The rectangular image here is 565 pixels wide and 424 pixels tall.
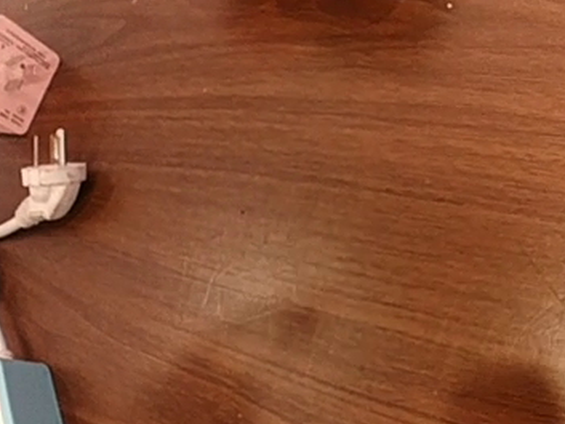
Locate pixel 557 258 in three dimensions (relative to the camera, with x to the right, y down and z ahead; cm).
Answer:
(8.8, 1.4, 15.8)

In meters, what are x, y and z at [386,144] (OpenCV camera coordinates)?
(0.039, -0.026, 0.203)

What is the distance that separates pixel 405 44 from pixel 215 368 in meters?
0.152

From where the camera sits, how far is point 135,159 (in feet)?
0.885

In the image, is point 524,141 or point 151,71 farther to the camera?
point 151,71

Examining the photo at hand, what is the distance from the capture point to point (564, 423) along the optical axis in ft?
0.457

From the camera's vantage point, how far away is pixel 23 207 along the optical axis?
279 millimetres

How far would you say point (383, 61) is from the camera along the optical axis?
8.58 inches

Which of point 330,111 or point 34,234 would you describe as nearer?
point 330,111

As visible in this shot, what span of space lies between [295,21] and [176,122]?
7.5cm

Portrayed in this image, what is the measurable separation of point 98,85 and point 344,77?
165 mm

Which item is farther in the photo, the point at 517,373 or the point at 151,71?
the point at 151,71

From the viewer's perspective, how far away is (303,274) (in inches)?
7.89

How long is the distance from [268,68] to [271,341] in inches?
4.92

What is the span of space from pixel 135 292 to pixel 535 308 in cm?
16.8

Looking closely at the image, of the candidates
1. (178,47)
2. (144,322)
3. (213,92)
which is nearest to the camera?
(144,322)

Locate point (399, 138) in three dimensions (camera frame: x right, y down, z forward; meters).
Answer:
(0.044, -0.028, 0.202)

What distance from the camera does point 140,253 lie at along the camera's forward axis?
9.66 inches

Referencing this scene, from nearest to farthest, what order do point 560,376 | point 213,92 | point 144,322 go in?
point 560,376 < point 144,322 < point 213,92

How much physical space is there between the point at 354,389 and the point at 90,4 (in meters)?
0.326

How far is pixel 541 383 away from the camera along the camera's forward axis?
147 mm

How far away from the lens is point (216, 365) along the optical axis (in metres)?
0.205

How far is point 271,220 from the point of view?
21.6 centimetres
